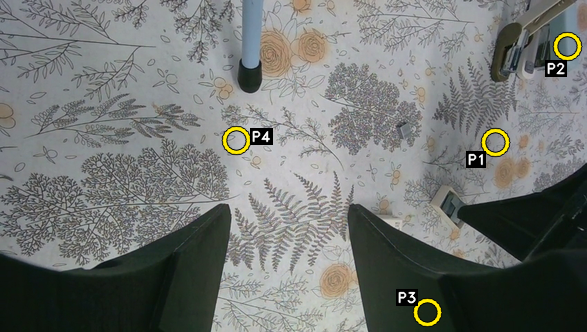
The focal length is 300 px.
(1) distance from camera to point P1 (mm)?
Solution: 397 millimeters.
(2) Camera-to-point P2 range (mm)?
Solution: 344 millimeters.
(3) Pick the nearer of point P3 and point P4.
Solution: Point P3.
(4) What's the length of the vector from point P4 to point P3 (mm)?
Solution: 215 millimeters.
